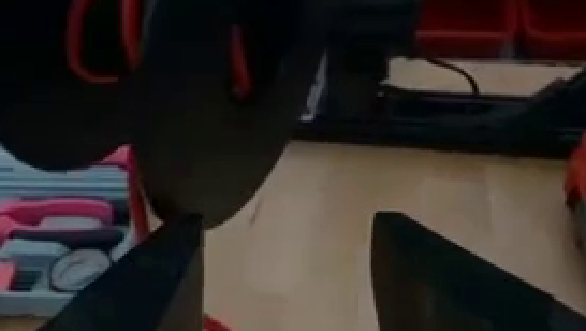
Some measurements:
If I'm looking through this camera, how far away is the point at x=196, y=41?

9.5 cm

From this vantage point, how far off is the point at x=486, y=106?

62.9 cm

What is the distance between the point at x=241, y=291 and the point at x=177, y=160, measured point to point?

37.1 cm

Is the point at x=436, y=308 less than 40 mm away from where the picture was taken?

no

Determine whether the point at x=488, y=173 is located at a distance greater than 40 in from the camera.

no

